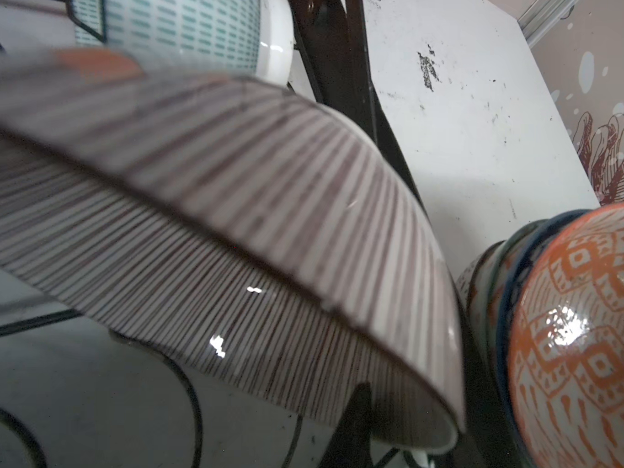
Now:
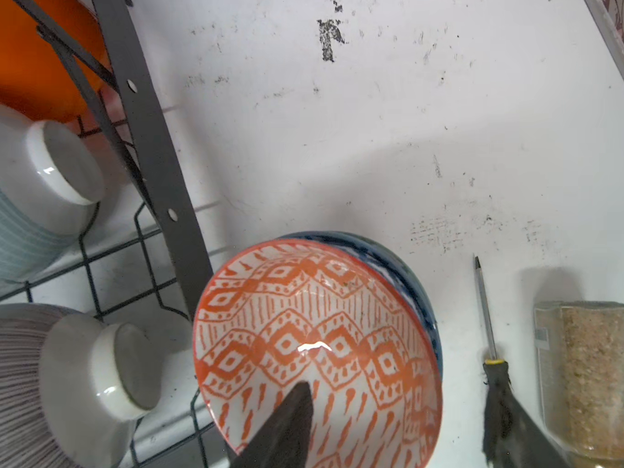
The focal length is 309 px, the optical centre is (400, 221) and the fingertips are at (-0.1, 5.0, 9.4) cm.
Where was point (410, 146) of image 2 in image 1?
[493, 186]
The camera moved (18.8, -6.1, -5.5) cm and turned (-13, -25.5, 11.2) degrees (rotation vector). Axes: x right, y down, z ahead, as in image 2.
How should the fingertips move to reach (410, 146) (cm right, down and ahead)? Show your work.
In image 1: (493, 186)
Lens distortion: small
With the camera's turn undone = (493, 186) rotated by (13, 25.5, -11.2) degrees = (674, 47)
Disparity in x = 674 - 410 = 264 px
Pixels from centre = 674 - 400 = 274 px
Depth = (focal length * move right - pixels from centre * move ahead) / disparity = (309 * 18.8 - 274 * (-5.5)) / 264 = (5809.2 - (-1507)) / 264 = 7316.2 / 264 = 27.7 cm
Right of the camera: about 0.9 cm
Down from the camera: about -6.3 cm
Offset = (right, down, depth) - fingertips = (0.9, -6.3, 27.7) - (-0.1, 5.0, 9.4) = (1.0, -11.3, 18.3) cm
Between the fingers? no
